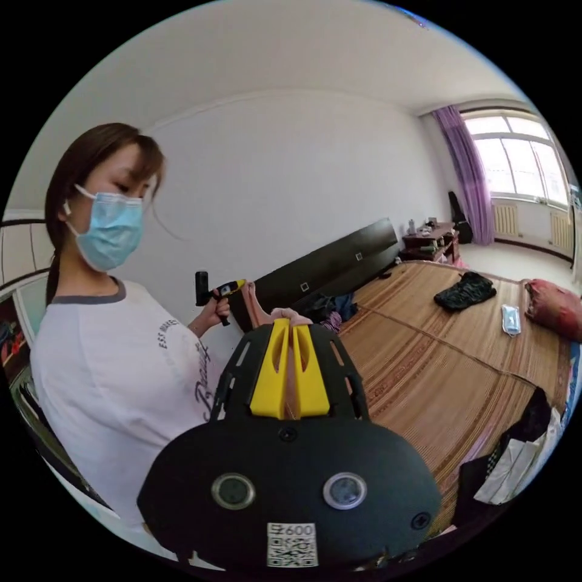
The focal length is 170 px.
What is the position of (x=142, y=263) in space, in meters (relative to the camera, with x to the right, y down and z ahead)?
(-1.091, -0.256, 0.980)

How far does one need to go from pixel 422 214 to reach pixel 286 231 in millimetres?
2057

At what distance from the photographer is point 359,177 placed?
4.500ft

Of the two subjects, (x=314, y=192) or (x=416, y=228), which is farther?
(x=416, y=228)

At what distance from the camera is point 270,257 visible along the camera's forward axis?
4.279 ft

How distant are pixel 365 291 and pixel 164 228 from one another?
1754 millimetres

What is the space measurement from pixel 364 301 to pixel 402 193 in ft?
4.92

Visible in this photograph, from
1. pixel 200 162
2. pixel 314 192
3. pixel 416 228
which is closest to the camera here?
pixel 200 162

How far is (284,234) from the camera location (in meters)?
1.29

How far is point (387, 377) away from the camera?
2.377ft

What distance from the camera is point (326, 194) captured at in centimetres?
131.7

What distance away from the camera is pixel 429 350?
0.71 m

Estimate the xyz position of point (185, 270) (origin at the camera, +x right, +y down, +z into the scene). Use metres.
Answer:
(-0.759, -0.205, 1.123)

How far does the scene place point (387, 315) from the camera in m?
1.10

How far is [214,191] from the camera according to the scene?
41.10 inches

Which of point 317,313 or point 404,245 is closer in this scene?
point 317,313

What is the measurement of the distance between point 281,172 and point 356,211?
0.78 metres

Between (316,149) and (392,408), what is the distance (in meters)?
1.94

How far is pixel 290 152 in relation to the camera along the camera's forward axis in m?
1.14

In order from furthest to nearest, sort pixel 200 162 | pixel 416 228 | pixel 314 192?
pixel 416 228 > pixel 314 192 > pixel 200 162

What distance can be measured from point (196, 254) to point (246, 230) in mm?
411

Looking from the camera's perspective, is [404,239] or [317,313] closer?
[317,313]

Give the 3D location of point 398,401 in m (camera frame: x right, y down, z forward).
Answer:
(0.494, 0.464, 0.583)
